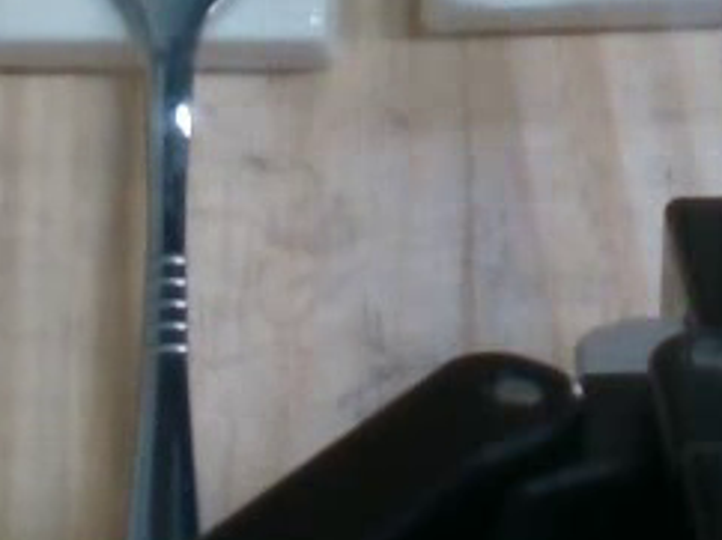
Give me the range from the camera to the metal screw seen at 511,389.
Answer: 137 millimetres
